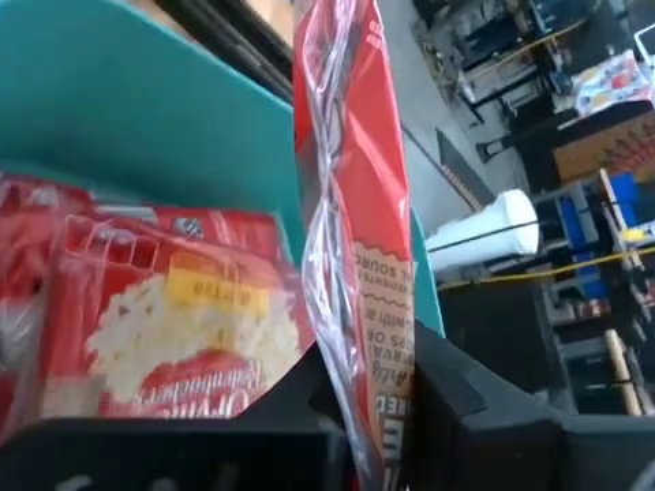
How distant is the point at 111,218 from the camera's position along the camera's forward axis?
19.6cm

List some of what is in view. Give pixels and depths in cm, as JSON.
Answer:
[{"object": "basket", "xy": [79, 82], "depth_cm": 19.3}]

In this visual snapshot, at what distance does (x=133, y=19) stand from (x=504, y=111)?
566.6 cm

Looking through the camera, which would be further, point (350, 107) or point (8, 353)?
point (8, 353)

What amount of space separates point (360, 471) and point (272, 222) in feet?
0.76

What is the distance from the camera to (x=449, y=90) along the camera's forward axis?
4.43 metres

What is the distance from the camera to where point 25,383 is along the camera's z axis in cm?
15.1

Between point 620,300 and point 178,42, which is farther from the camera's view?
point 620,300

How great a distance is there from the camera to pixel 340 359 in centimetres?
7.1

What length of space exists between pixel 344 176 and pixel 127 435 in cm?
5.7

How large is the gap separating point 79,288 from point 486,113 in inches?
214.86

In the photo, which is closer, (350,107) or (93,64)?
(350,107)

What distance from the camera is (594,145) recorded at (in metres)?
4.51

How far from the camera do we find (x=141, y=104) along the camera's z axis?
0.708 ft

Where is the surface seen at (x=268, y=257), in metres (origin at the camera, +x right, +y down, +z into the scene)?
(-0.035, 0.007, 0.263)

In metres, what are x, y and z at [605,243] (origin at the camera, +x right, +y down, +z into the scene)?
(1.807, -0.013, 2.809)

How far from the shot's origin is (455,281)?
263.8cm

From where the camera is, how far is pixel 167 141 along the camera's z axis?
0.24 m
